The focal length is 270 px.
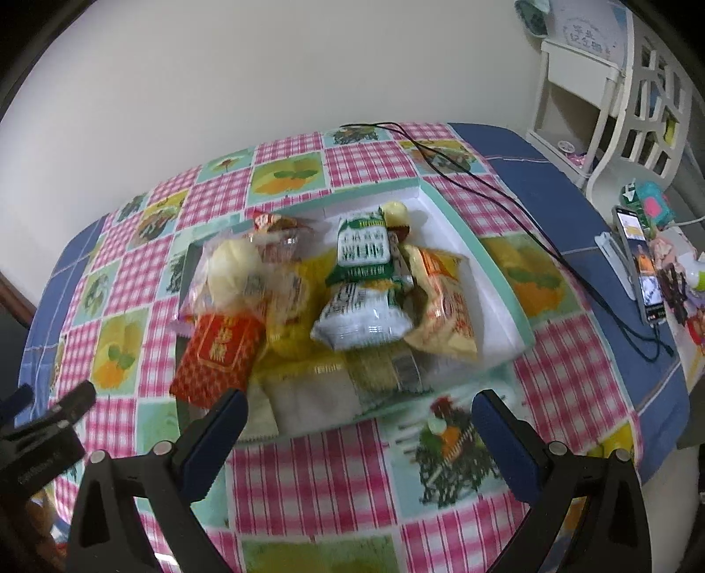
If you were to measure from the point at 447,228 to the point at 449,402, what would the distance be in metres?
0.18

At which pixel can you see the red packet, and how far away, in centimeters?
[218,353], 18.9 centimeters

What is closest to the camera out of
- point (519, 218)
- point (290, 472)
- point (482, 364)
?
point (290, 472)

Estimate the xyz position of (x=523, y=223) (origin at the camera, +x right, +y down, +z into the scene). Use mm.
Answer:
(211, -110, 286)

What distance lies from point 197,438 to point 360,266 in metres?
0.16

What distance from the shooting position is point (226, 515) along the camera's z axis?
14.9cm

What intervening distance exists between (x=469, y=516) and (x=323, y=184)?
399 millimetres

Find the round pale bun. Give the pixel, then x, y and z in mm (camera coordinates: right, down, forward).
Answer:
(234, 269), at (-85, -28, 172)

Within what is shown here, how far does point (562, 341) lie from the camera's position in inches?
8.11

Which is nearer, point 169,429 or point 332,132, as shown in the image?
point 169,429

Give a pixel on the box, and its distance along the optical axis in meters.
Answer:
[494,273], 0.222 meters

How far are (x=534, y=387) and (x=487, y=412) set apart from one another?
146mm

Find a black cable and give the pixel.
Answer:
[562,260]

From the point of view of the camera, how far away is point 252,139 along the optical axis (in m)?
0.43

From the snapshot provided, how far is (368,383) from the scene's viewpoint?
187mm

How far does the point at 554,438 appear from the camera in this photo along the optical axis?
0.531ft

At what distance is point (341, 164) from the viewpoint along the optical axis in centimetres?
36.4

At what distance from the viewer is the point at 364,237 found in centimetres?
21.1

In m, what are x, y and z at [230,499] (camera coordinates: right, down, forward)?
(-0.100, 0.149, 0.158)

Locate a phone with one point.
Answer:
(639, 265)

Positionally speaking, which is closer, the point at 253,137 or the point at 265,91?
the point at 265,91

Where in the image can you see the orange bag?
(445, 300)

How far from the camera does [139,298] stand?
0.28 m
